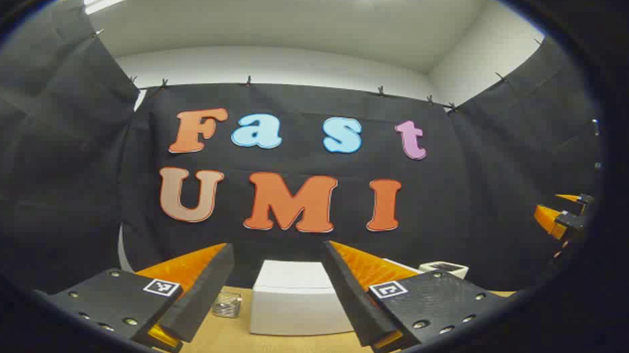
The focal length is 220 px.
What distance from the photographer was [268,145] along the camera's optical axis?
2.553 feet

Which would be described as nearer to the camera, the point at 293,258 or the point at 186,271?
the point at 186,271

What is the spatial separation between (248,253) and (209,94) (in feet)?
2.537

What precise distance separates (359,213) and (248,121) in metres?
0.586

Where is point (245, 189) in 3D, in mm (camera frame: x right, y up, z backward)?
(-237, -54, -717)

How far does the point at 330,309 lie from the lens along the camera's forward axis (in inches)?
11.86

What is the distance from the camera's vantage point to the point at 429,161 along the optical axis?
0.852 metres

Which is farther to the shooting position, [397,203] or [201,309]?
[397,203]

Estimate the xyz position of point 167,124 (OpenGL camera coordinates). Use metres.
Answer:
(-0.618, 0.248, -0.733)

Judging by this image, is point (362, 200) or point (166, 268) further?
point (362, 200)

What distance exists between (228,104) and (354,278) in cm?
90.8

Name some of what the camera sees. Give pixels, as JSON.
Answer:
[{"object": "white microwave oven", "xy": [291, 301]}]

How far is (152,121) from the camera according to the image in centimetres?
72.3

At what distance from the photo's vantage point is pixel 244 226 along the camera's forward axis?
680 millimetres

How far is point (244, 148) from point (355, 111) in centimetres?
50.7

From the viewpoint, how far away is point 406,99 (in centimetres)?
98.2

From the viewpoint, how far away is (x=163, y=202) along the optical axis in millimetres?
670

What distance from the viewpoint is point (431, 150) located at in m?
0.872
